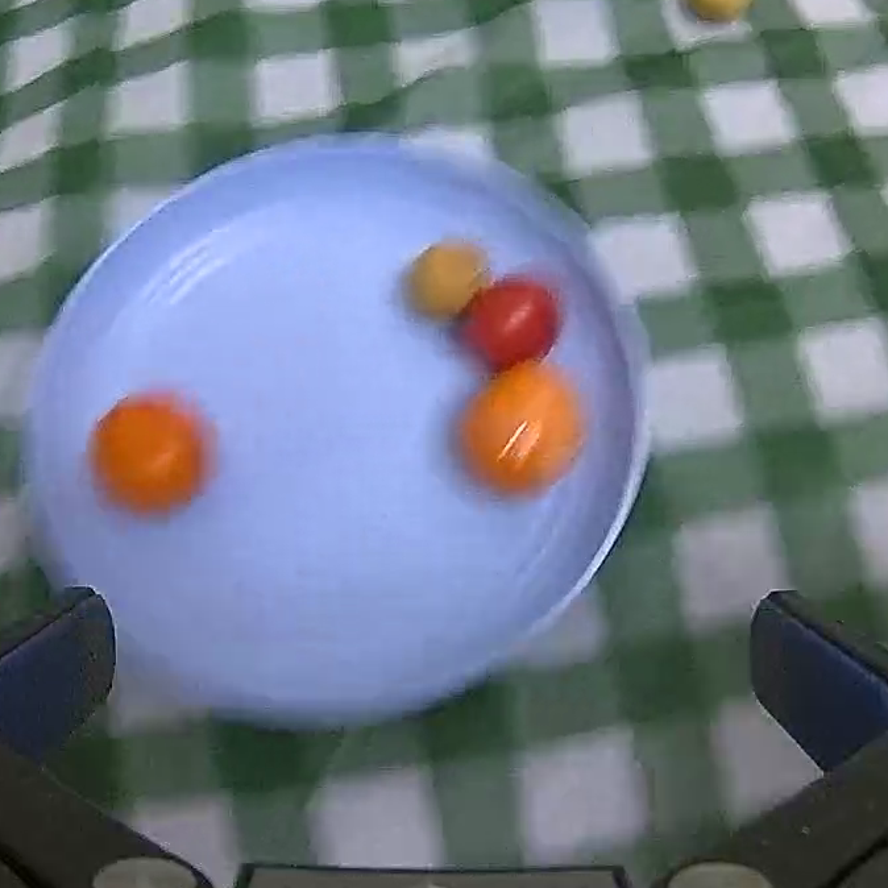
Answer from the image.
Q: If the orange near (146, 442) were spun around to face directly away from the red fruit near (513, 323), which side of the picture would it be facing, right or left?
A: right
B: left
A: B
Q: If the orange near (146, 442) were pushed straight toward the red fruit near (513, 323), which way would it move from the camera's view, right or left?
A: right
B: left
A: A
